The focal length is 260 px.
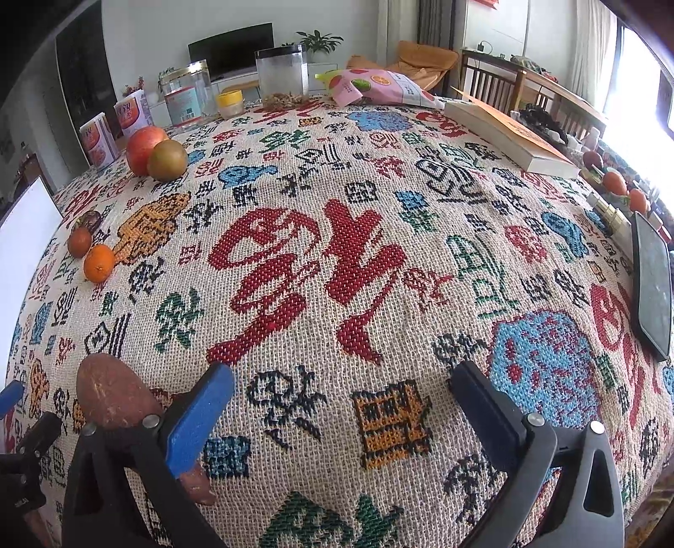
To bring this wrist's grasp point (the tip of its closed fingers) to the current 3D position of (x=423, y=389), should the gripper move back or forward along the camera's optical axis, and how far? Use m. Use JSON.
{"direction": "back", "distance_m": 0.023}

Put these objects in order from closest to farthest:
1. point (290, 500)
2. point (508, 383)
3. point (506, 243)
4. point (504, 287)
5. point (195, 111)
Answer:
point (290, 500) < point (508, 383) < point (504, 287) < point (506, 243) < point (195, 111)

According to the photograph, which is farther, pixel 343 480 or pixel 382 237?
pixel 382 237

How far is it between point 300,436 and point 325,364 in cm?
3.5

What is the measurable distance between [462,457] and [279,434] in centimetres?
8.0

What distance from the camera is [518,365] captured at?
0.108 m

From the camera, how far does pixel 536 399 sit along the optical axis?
0.096 meters

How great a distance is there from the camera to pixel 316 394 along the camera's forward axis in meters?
0.106

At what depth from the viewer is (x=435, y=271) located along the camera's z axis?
145mm

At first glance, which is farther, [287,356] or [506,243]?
[506,243]

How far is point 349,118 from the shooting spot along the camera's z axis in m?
0.302

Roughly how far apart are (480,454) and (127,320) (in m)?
0.213

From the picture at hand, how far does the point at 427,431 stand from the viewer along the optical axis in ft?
0.310

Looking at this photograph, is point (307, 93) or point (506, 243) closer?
point (506, 243)

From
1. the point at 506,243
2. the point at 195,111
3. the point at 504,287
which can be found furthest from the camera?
the point at 195,111

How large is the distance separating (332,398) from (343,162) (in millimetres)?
190

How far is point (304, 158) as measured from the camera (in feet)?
0.738

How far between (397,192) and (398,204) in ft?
0.046

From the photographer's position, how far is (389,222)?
0.559ft

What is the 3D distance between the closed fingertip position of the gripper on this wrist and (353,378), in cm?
1.9

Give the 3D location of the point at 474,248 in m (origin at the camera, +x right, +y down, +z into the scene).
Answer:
(0.089, -0.028, 0.156)

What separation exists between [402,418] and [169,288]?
0.153 metres

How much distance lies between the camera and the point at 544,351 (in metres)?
0.110

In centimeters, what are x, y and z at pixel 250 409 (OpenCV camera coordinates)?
(-4.0, 5.3, 10.1)

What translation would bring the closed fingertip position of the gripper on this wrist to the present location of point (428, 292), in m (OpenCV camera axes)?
(0.046, -0.035, 0.006)

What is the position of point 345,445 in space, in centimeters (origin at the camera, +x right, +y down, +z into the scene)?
(0.2, 6.4, 9.3)

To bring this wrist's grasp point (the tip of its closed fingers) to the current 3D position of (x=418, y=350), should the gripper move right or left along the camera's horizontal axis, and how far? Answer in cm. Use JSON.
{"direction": "right", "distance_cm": 3.5}
